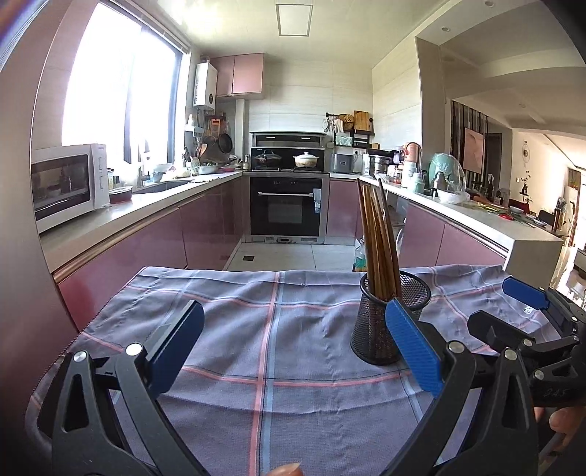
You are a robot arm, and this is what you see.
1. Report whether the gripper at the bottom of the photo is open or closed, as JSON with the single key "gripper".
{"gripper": "open"}
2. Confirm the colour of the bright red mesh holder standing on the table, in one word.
Black
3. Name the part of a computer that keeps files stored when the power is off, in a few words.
The storage drive
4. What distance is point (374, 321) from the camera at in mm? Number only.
230
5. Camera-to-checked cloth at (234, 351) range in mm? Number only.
254
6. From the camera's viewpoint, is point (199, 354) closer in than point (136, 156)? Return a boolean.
true
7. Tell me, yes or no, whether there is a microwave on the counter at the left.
Yes, there is a microwave.
